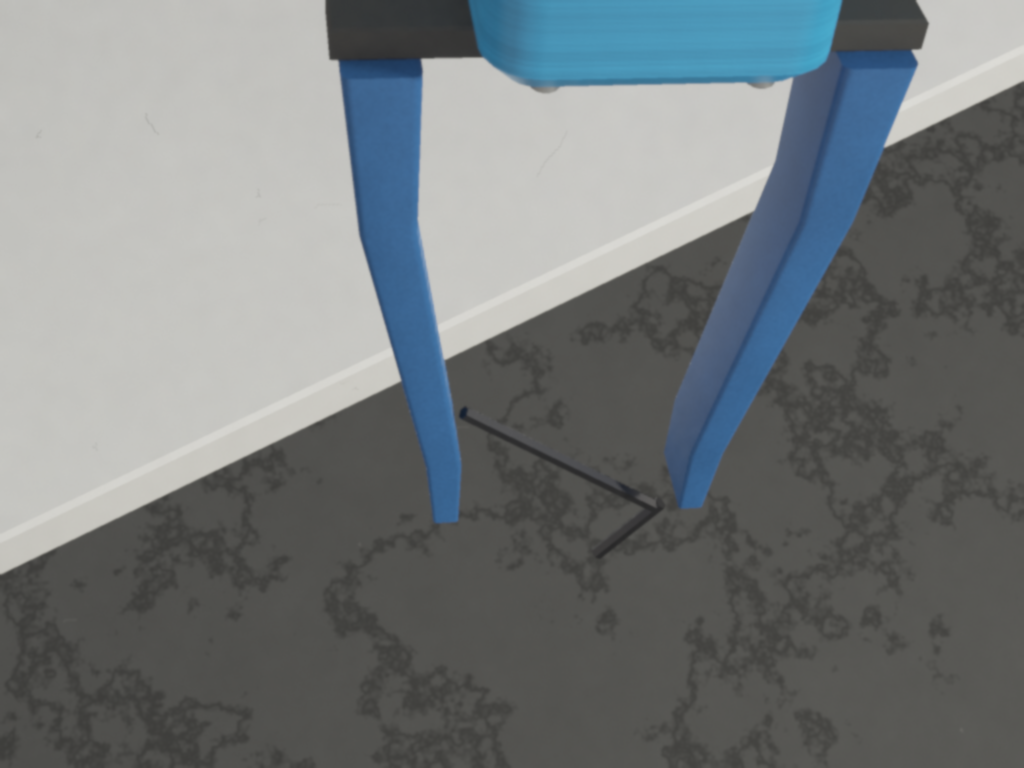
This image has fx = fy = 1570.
Please give distance of pixel <838, 35> from the hex key at <579, 470>. -> 0.4 feet
Which is the more faraway one, the hex key at <579, 470> or pixel <832, 585>? -> Pixel <832, 585>
Depth estimate for pixel <838, 35>, please. -> 0.8 feet
What distance is pixel <362, 486> from the camera at? -> 4.6 feet
Tell me the distance between the camera and pixel <983, 438>. -> 4.7 feet
